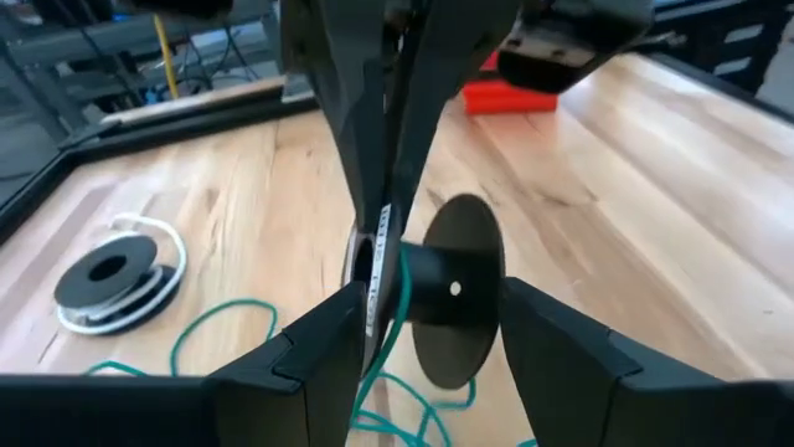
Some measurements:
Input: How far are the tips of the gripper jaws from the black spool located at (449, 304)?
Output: 23 mm.
